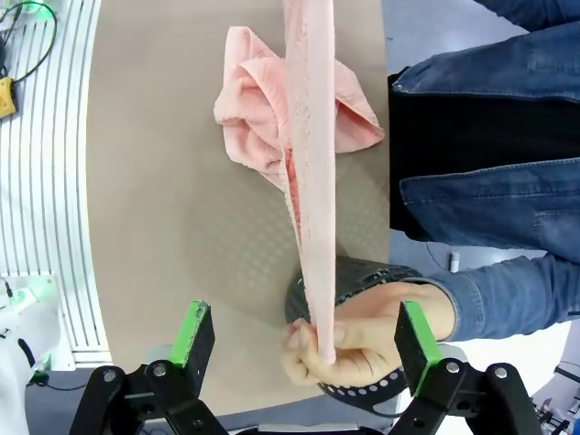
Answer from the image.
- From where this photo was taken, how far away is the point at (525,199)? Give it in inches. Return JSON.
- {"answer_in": 16.1}
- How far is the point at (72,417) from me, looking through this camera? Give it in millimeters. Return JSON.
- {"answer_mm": 1320}
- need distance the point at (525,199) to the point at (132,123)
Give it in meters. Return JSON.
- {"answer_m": 0.646}
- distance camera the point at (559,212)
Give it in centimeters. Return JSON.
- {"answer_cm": 36.5}
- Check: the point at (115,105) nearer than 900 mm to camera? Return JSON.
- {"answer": true}
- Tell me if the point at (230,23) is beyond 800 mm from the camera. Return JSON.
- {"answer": false}
